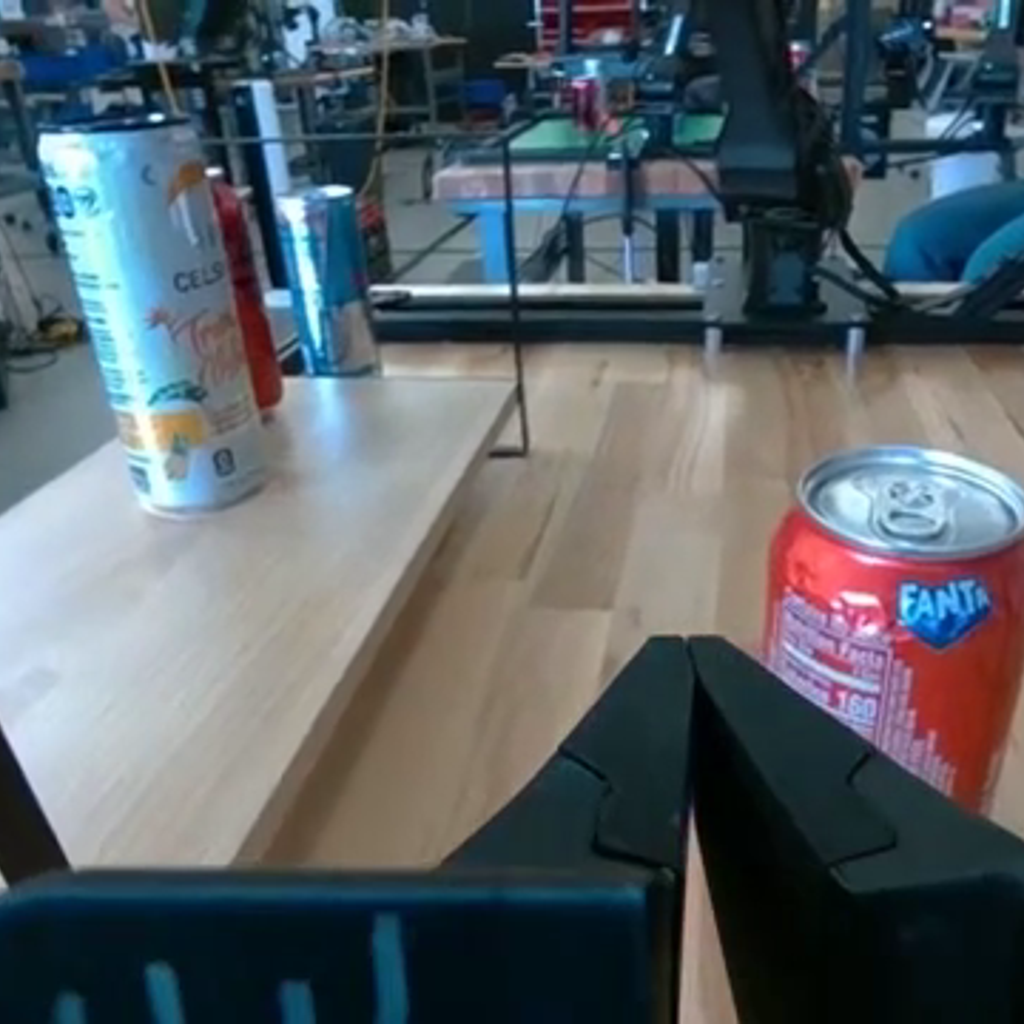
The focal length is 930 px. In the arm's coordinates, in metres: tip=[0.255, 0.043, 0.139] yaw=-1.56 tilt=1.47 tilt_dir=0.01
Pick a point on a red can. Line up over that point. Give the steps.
Red can: pixel (905, 564)
Spot straight below the gripper: below the image
Gap right in the image ≈ 0.054 m
Gap up in the image ≈ 0.086 m
Image right, in the arm's axes = (cos(yaw), sin(yaw)) = (cos(-1.56), sin(-1.56)) = (0.011, -1.000)
Image up, in the arm's axes = (-sin(yaw), cos(yaw)) = (1.000, 0.011)
Move = gap right × image right + gap up × image up = 0.054 × (0.011, -1.000) + 0.086 × (1.000, 0.011) = (0.087, -0.053) m
New position = tip + move = (0.255, 0.043) + (0.087, -0.053) = (0.342, -0.010) m
Length of the move = √(0.087² + (-0.053)²) = 0.102 m
Lined up before moving (within 0.02 m)? 0.102 ≥ 0.02, so no
